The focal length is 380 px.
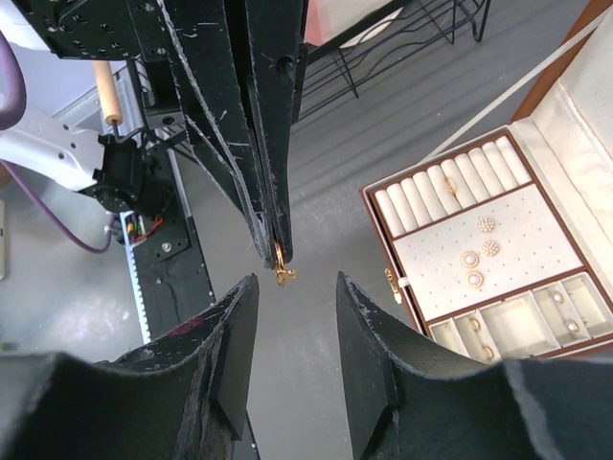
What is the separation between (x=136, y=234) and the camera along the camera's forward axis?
1.985 ft

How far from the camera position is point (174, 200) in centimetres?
58.4

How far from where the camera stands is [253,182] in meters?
0.150

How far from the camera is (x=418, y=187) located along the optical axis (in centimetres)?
40.3

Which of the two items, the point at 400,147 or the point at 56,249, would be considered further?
the point at 56,249

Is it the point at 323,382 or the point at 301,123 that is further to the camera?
the point at 301,123

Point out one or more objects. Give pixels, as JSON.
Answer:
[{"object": "ring", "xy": [280, 269]}]

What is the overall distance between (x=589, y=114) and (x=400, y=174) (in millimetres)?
172

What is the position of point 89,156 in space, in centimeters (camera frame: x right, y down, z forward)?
(-25.8, -9.1, 44.2)

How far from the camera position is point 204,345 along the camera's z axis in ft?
0.263

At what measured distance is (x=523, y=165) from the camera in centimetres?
37.1

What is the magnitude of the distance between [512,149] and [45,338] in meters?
0.743

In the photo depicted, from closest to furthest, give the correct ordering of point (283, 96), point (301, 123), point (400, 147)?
1. point (283, 96)
2. point (400, 147)
3. point (301, 123)

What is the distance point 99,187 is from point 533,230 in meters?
0.490

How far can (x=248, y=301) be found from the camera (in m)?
0.116

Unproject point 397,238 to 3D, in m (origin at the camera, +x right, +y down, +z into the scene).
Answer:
(0.096, 0.005, 0.397)

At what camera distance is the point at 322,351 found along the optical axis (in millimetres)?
458

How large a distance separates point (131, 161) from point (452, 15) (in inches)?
18.61
